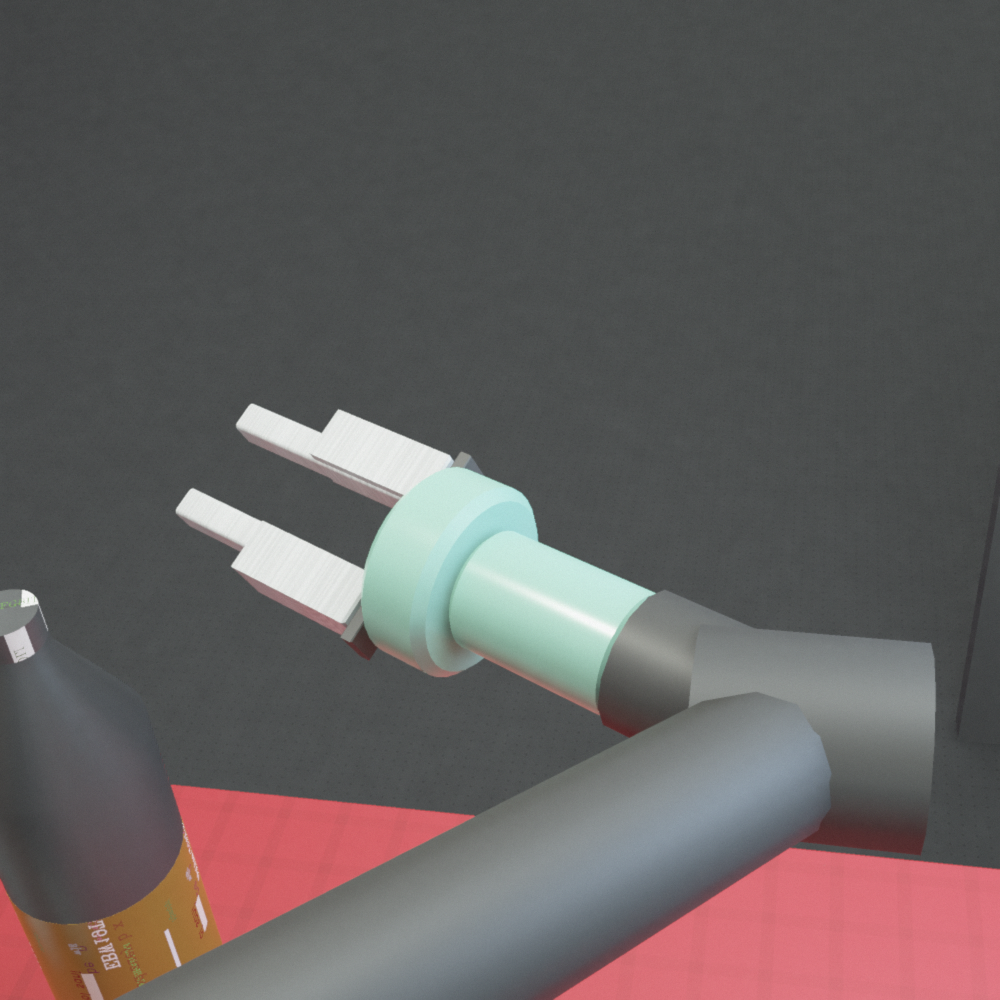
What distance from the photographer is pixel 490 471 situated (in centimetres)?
261.6

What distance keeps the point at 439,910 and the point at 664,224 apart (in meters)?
3.046

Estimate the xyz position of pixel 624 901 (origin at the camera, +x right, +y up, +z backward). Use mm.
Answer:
(36, -115, -413)

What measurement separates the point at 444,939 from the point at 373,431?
0.947ft

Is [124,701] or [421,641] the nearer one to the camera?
[421,641]

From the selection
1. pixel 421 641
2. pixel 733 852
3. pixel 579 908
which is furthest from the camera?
pixel 421 641

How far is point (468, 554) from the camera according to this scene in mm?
565

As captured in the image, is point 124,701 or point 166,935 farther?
point 166,935

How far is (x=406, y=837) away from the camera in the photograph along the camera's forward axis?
894mm

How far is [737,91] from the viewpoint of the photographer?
12.707 ft

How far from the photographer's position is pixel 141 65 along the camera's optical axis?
436.3 cm

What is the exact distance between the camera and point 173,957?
71.5 cm

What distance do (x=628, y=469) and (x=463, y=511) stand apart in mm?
2046

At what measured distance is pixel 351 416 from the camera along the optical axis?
63.2 cm

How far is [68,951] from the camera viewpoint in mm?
687

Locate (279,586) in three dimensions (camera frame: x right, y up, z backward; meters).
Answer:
(-0.092, -0.036, -0.601)

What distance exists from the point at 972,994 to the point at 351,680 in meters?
1.518

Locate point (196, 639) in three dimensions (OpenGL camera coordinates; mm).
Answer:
(-487, -224, -2320)

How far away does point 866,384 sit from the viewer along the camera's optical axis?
8.999 ft

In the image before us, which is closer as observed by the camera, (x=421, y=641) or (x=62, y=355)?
(x=421, y=641)

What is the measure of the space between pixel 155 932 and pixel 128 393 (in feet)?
7.650

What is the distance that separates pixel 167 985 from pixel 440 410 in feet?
8.032

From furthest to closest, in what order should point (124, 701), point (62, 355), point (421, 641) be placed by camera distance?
point (62, 355)
point (124, 701)
point (421, 641)
